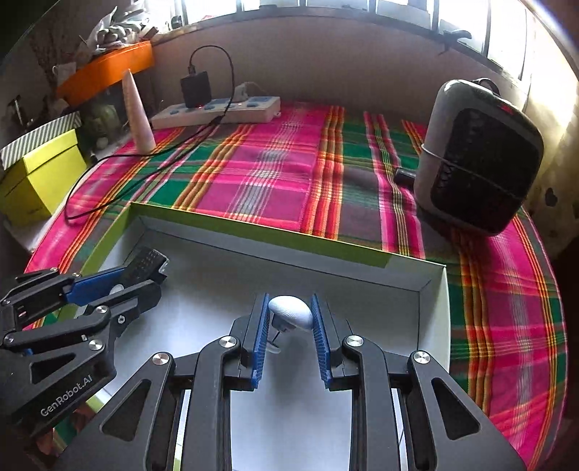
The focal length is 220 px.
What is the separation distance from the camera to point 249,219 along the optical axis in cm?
18.2

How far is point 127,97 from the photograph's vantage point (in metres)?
0.205

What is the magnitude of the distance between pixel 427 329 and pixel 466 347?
4.8cm

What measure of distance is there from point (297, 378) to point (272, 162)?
20.6 centimetres

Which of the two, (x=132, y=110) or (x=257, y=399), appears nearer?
(x=257, y=399)

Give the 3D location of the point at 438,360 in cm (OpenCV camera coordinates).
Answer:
(7.8, 6.0, 8.4)

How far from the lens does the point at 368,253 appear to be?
0.121 meters

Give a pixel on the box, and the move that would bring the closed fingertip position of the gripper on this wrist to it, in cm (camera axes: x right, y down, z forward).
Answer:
(416,286), offset (8.5, -0.7, 0.1)

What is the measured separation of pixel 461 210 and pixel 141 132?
0.412 m

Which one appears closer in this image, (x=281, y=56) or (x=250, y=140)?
(x=250, y=140)

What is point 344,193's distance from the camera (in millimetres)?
200

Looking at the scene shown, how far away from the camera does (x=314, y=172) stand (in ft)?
0.719

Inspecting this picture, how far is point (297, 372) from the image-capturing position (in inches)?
4.34

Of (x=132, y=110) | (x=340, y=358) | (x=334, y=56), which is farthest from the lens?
(x=334, y=56)

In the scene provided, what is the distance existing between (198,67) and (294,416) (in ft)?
1.984

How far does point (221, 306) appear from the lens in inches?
5.32

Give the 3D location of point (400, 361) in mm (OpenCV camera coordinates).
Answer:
(42, 44, 68)

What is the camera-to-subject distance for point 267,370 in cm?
11.1
